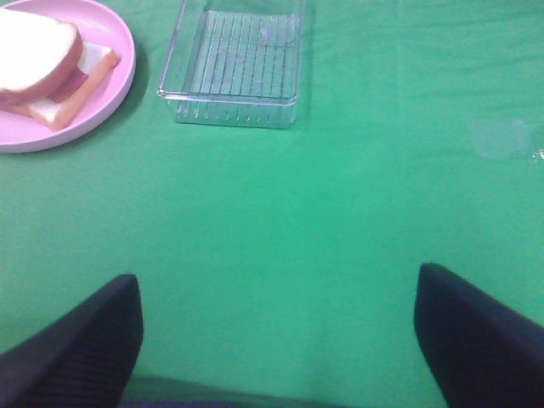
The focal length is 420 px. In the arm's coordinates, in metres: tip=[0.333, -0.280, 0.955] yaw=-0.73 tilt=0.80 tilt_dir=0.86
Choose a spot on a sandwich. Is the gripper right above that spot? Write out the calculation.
Sandwich: at (38, 64)
Where the gripper would land: (270, 356)
Error right in the picture: about -0.216 m
Error up in the picture: about 0.256 m
Picture right, in the arm's axes = (cos(yaw), sin(yaw)) = (cos(-0.73), sin(-0.73)) = (0.745, -0.667)
Picture up, in the arm's axes = (-sin(yaw), cos(yaw)) = (0.667, 0.745)
Move = error right * picture right + error up * picture up = -0.216 * (0.745, -0.667) + 0.256 * (0.667, 0.745) = (0.010, 0.335) m
Goal = tip + move = (0.333, -0.280) + (0.010, 0.335) = (0.343, 0.055) m
Distance to move = sqrt(0.010^2 + 0.335^2) = 0.335 m
Lined up (within 0.02 m)? 0.335 >= 0.02, so no
